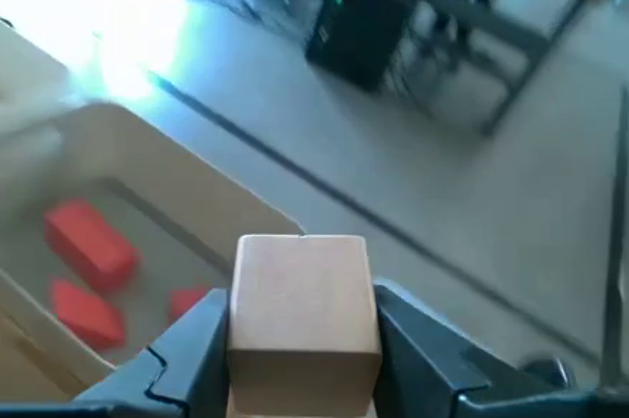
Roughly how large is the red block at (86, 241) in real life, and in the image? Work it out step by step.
Real span ≈ 6.9 cm
Endpoints: (54, 209), (126, 281)
Span in pixels = √((126 − 54)² + (281 − 209)²) = 102 px
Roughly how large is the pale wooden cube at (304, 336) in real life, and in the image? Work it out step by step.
Real span ≈ 3.9 cm
Endpoints: (303, 415), (306, 236)
Span in pixels = √((306 − 303)² + (415 − 236)²) = 179 px
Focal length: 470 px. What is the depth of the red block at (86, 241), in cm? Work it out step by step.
Depth = focal length × real span / span in pixels = 470 × 6.9 / 102 = 31.8 cm
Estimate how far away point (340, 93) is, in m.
2.677
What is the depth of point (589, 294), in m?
1.950
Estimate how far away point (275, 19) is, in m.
3.203
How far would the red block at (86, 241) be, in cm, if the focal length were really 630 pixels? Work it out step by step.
Depth = focal length × real span / span in pixels = 630 × 6.9 / 102 = 42.6 cm
